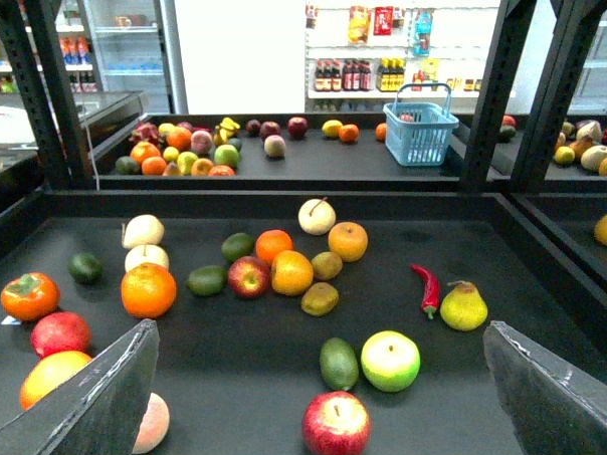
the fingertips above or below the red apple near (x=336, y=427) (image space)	Above.
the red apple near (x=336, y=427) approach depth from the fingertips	8.9 inches.
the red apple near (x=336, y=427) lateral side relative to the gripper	Right.
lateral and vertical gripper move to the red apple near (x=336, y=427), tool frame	Right by 2.0 inches; down by 13.9 inches.
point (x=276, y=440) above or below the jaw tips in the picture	Below.
